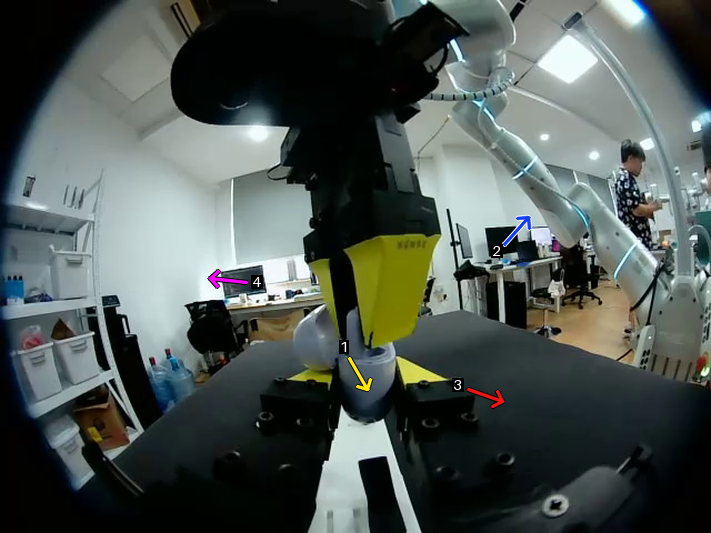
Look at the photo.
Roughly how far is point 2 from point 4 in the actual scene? 466 cm.
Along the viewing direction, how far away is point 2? 299 cm.
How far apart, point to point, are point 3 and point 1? 23 cm.
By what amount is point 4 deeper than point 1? 242 cm.
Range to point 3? 21 cm.
